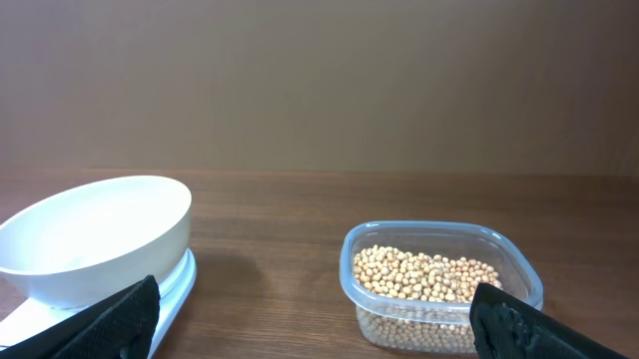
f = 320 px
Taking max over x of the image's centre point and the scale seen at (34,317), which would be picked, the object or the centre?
the centre
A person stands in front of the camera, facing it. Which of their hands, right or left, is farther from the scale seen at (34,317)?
left
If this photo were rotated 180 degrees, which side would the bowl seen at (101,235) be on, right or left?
right
